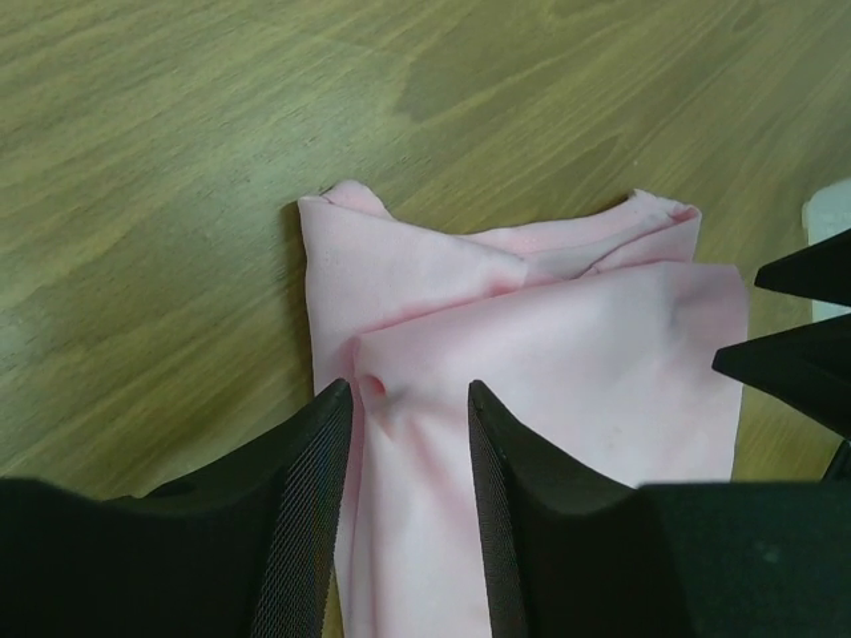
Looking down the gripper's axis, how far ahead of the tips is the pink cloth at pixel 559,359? 5.7 cm.
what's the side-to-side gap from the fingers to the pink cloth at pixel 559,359 Right by 6.5 cm.
